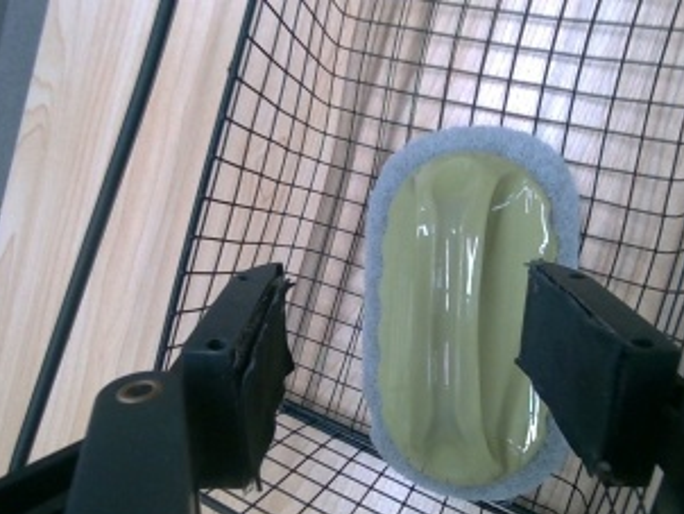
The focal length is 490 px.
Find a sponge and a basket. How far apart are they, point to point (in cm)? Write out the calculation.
Sponge: at (474, 198), depth ~ 16.1 cm
Basket: at (664, 87), depth ~ 17.6 cm
Gap across the image ~ 8.4 cm
Depth gap = 17.6 - 16.1 = 1.5 cm
Total distance = sqrt(gap across the image**2 + depth gap**2) = sqrt(8.4**2 + 1.5**2) = 8.5 cm
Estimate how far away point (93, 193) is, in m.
0.279
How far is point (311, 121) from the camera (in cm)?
22.7
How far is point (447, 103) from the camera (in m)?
0.205
